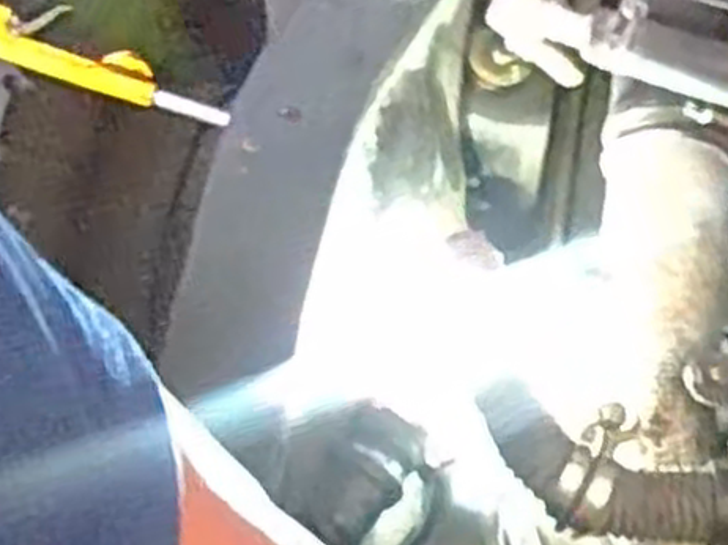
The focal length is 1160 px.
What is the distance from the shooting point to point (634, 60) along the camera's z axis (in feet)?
1.718

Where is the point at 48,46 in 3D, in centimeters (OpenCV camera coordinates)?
(-20.3, -14.5, 74.3)

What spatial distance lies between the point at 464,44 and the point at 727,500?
0.292 m

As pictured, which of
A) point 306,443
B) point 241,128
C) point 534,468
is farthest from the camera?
point 241,128

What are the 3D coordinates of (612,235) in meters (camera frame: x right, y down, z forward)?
(0.131, -0.020, 0.612)

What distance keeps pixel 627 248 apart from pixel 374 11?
0.597 ft

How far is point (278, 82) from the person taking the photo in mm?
594

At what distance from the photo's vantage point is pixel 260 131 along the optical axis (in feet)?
1.925

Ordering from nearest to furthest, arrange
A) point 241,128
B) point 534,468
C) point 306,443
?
point 534,468
point 306,443
point 241,128

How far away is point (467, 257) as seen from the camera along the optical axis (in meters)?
0.624

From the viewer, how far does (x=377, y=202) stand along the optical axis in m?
0.597

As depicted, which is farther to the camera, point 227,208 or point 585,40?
point 227,208

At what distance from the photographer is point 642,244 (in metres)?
0.609

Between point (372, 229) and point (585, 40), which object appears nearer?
point (585, 40)

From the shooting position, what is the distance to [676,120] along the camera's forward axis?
557 millimetres

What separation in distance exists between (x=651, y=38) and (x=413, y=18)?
12.9cm

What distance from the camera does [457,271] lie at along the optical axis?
624 millimetres

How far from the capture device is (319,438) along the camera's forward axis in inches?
21.13

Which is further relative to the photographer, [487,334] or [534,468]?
[487,334]

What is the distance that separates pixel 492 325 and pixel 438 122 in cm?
11.5

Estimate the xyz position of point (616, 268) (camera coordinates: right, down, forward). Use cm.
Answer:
(13.4, -0.2, 61.7)

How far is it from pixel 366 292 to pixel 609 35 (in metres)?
0.185

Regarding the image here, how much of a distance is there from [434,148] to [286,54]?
0.301ft
